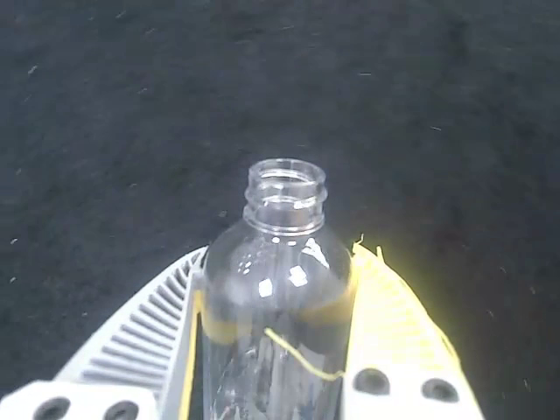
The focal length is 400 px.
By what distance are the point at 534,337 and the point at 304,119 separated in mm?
151

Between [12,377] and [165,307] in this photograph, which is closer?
[165,307]

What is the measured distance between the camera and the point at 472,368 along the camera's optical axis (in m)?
0.19

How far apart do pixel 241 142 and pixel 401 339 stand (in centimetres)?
11.8

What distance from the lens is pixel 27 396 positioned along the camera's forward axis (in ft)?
0.23

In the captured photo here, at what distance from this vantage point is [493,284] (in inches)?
7.47

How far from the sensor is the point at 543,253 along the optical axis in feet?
0.63

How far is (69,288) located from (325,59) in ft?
0.51

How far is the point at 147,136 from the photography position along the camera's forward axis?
0.18 m

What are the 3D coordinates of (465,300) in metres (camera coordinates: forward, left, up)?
(0.189, -0.093, -0.045)

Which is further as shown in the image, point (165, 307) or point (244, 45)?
point (244, 45)

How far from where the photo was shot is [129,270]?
17.6 centimetres

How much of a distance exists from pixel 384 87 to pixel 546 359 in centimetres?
15.2

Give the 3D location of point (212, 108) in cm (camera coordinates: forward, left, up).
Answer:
(18.3, 2.7, 4.4)

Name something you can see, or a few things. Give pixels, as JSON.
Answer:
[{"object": "clear bottle", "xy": [278, 280]}]

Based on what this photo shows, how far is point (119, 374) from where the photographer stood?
0.08m

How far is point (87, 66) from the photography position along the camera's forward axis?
0.18 metres
